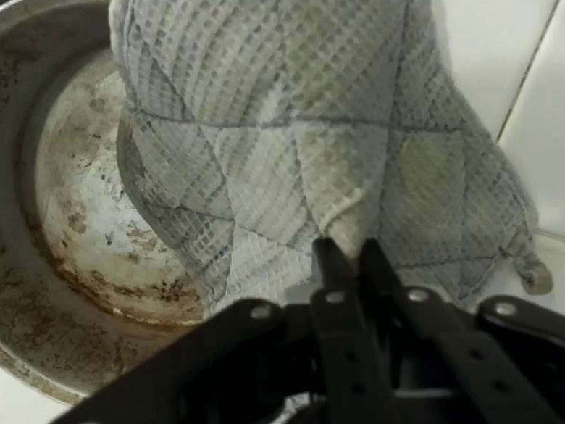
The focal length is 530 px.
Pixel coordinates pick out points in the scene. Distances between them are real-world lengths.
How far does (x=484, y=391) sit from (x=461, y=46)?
167 mm

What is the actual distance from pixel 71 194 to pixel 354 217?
0.14 meters

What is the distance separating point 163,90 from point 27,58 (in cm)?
6.9

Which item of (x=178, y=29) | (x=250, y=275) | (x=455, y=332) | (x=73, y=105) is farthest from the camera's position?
(x=73, y=105)

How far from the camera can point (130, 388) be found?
0.10 metres

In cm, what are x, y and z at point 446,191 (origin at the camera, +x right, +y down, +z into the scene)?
(5.7, -0.7, 19.0)

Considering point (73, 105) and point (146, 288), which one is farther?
point (146, 288)

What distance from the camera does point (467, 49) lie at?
22.0cm

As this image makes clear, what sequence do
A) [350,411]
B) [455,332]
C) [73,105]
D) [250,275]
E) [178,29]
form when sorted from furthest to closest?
[73,105], [250,275], [178,29], [455,332], [350,411]

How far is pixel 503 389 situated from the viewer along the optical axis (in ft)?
0.30

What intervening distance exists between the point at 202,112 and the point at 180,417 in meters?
0.10

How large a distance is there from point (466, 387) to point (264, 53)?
105 millimetres

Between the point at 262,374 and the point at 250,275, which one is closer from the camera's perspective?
the point at 262,374

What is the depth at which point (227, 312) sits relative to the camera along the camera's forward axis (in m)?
0.12

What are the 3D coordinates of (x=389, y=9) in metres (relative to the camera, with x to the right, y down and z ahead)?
(0.031, -0.060, 0.158)

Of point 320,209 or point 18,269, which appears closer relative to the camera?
point 320,209

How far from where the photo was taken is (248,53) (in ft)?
0.51

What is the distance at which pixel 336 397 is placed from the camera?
3.41 inches

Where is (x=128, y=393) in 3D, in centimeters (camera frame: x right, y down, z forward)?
(-2.7, 3.2, 9.3)

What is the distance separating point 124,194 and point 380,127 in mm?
129

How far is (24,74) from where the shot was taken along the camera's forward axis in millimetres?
206

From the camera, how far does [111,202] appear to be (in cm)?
24.3

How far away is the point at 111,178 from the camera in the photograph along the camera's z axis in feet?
0.79
